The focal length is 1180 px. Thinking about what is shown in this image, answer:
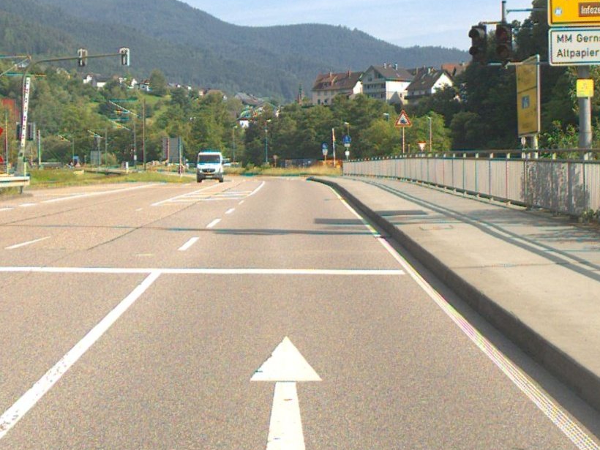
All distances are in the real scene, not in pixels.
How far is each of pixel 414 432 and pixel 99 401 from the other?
2.08 meters

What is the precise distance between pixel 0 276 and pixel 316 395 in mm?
8000

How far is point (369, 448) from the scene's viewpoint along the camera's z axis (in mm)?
6337

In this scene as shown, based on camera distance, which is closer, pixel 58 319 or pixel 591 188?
pixel 58 319

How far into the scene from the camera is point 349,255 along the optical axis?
58.8 feet

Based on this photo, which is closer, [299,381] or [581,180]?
[299,381]

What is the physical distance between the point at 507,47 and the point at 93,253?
7.75 m

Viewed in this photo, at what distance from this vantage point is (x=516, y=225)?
20211mm

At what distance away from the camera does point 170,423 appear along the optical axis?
6.94 m

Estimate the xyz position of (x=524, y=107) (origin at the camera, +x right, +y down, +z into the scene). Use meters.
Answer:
(4.73, -2.36, 24.85)

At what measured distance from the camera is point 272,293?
1311 centimetres

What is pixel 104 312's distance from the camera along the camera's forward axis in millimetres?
11555

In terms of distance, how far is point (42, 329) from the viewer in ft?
34.4

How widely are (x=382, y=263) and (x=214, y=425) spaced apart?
9784mm

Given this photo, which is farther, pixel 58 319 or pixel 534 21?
pixel 534 21

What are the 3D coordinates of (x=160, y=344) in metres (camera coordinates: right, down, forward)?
(-1.14, 0.92, 9.67)

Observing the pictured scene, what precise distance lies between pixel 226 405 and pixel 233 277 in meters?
7.57

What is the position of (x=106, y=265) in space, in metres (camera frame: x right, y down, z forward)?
(-2.66, 0.52, 16.28)

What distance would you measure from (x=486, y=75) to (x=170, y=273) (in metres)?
8.08

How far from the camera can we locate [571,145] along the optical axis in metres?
24.5

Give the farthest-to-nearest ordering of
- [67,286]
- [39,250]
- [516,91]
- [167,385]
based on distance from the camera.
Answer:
[516,91], [39,250], [67,286], [167,385]

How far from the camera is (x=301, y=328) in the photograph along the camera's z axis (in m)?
10.6

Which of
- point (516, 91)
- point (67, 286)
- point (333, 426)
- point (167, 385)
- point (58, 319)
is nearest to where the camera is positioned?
point (333, 426)
